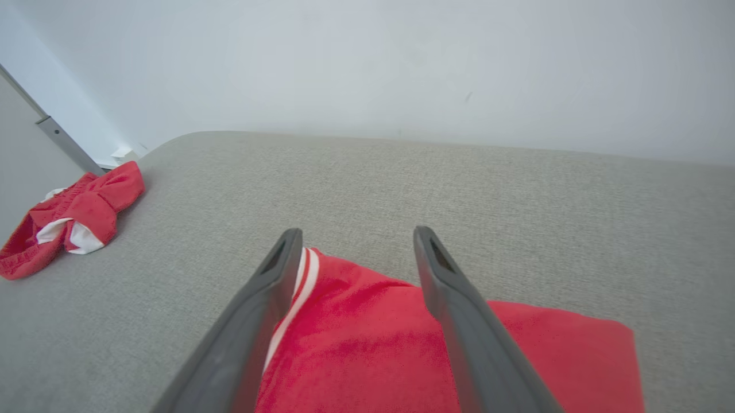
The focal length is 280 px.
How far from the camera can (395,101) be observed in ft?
1.638

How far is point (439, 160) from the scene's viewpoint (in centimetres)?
33.4

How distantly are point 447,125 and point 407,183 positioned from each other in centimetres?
25.0

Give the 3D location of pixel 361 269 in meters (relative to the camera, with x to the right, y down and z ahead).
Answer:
(-0.005, 0.030, 0.200)

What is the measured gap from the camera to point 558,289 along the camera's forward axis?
19.5 centimetres

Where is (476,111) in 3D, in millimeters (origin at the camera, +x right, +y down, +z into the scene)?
(178, -192, 461)

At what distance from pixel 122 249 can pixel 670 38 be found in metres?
0.697

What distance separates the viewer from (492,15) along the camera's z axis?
14.35 inches

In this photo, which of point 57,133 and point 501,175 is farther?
point 57,133

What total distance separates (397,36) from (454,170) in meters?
0.260

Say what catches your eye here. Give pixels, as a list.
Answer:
- red cloth [402, 350]

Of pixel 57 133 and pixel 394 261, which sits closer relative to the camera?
pixel 394 261

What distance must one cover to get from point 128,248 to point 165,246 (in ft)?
0.184

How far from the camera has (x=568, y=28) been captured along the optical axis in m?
0.344

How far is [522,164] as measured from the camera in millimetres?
303

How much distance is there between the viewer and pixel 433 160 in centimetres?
33.5

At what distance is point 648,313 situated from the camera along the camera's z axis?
0.572ft
